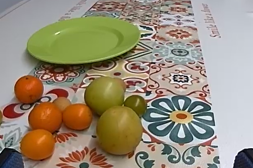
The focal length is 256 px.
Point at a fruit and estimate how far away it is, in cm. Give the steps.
Position in the image: (80, 116)
Edge pixels: (61, 116), (92, 116)
Apparent size = 92 − 61 = 31 px
Actual size ≈ 3.6 cm
Distance = focal length × actual size ÷ apparent size = 256 × 3.6 ÷ 31 = 29.7 cm
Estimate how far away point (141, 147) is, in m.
0.273
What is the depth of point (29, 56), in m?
0.464
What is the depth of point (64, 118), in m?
0.286
